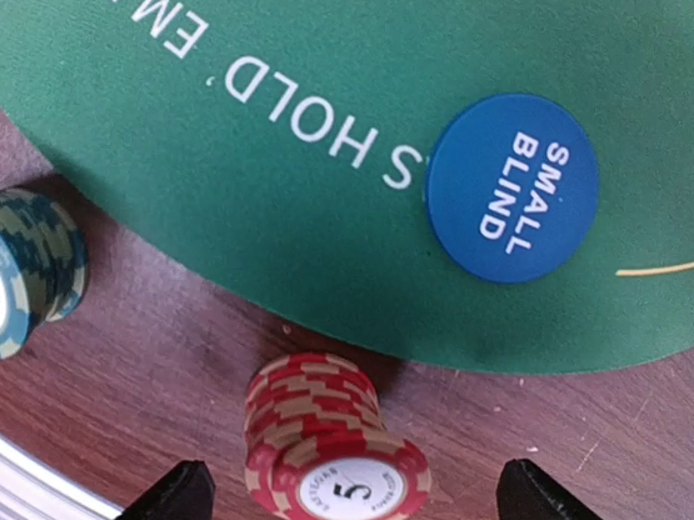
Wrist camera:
Depth comparison of the point at (153,441) and the point at (140,260): the farther is the point at (153,441).
Depth comparison of the point at (674,481) and the point at (270,405): the farther is the point at (674,481).
The photo places the point at (299,219) at a depth of 0.101 m.
The point at (186,215) lies at roughly 0.099 m from the camera.
In this image, the depth of the point at (690,191) is roughly 0.104 m.
distance from the point at (674,481) to the point at (690,191) is roughly 0.171 m
